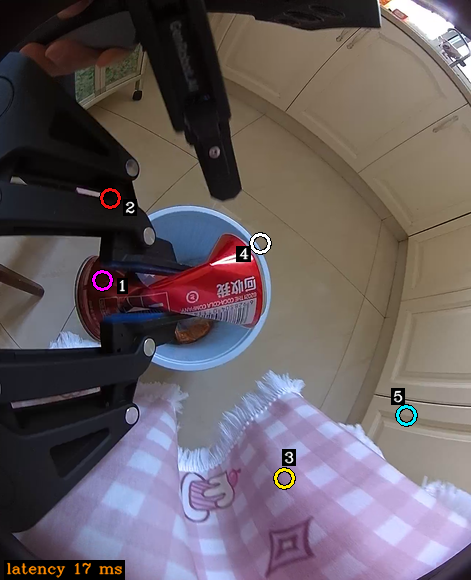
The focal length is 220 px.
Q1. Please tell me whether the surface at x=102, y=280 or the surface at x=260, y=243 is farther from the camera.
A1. The surface at x=260, y=243.

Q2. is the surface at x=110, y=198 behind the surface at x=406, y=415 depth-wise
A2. Nope.

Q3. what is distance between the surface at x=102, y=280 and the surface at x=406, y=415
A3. Around 78.5 centimeters.

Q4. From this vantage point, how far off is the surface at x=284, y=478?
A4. Around 7.8 centimeters.

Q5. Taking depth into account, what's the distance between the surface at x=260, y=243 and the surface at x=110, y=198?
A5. Around 61.8 centimeters.

